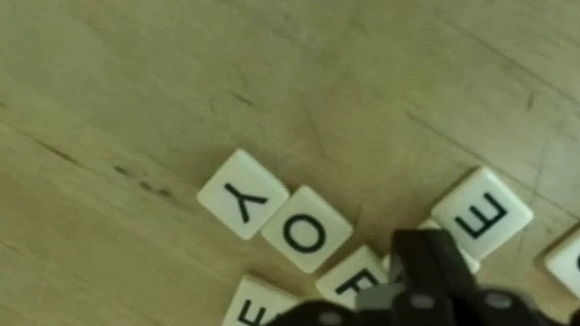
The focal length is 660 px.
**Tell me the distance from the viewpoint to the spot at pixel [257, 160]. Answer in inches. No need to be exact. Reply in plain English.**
Somewhere near 7 in.

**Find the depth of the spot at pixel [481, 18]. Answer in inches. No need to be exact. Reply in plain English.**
Somewhere near 6 in.

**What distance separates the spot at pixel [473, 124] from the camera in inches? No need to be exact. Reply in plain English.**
Around 6 in.

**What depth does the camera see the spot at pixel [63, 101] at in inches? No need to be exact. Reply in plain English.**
Its depth is about 7 in.

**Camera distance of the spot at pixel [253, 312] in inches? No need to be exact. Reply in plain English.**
I'd say 7 in.

